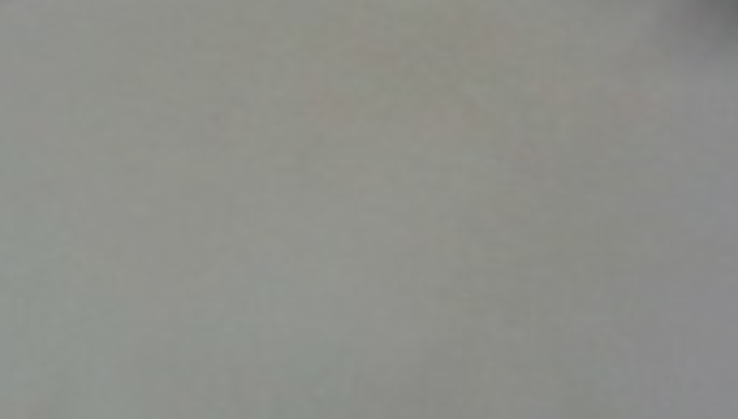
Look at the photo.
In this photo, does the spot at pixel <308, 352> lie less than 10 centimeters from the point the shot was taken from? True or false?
False.

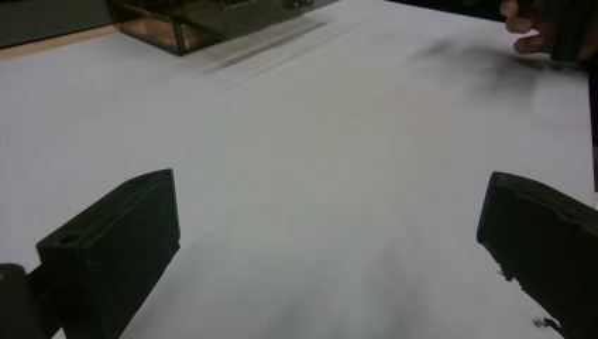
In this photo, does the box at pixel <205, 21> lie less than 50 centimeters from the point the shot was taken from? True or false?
True.

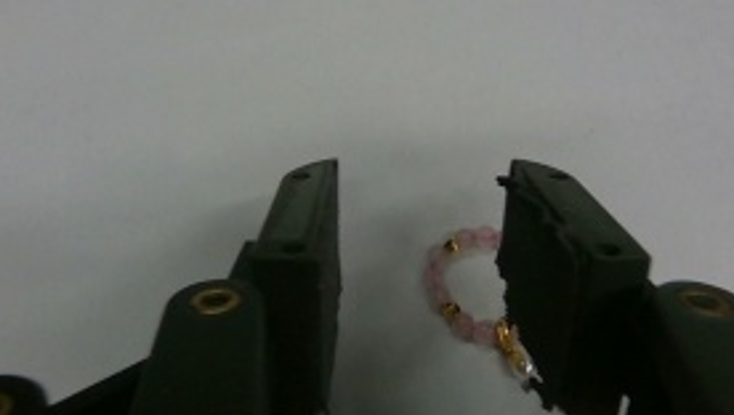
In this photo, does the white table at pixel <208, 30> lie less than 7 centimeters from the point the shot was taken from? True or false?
False.

